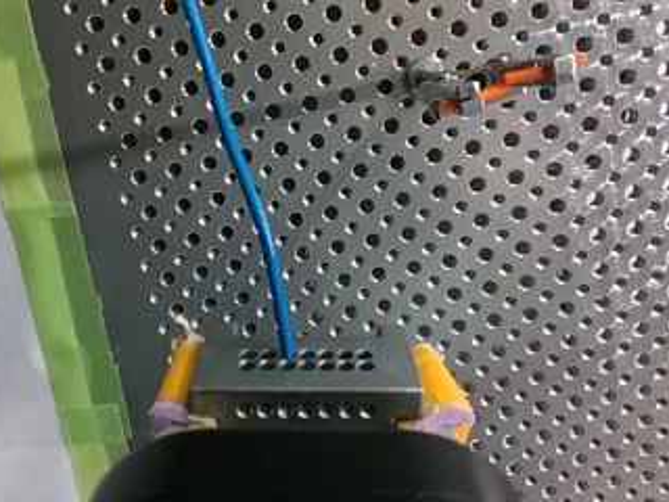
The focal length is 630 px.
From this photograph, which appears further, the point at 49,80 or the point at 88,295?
the point at 88,295

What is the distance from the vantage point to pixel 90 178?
13.53 inches

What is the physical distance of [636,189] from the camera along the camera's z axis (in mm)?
353

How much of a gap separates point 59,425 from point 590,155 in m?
0.352

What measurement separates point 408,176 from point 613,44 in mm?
119

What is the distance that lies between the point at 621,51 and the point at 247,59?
18.9 cm

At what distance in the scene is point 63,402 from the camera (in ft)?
1.254

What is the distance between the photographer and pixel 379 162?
34.2 centimetres

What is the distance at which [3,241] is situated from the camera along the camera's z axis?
0.355 metres

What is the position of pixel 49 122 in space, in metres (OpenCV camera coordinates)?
(-0.154, -0.069, 0.335)

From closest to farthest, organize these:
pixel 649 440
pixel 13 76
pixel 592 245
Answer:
pixel 13 76, pixel 592 245, pixel 649 440

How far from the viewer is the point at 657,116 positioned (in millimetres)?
337

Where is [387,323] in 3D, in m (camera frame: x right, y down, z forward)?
(0.031, 0.042, 0.369)

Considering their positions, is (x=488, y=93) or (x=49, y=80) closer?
(x=488, y=93)

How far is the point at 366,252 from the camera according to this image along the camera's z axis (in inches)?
14.01

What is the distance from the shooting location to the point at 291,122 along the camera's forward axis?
0.336m

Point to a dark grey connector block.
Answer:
[308,379]

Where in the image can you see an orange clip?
(488,76)

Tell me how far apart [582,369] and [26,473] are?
354 mm

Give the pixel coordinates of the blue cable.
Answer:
(249, 189)
